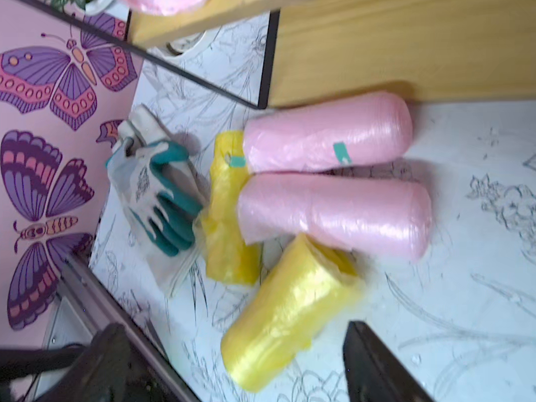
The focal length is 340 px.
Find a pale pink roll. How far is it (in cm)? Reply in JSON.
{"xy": [357, 214], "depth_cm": 24.1}
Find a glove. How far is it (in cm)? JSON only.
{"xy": [164, 210], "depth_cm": 40.1}
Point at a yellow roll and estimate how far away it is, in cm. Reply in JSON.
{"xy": [314, 283], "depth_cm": 25.0}
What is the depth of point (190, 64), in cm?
47.7
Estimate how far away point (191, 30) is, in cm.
20.4
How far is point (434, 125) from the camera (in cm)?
25.9
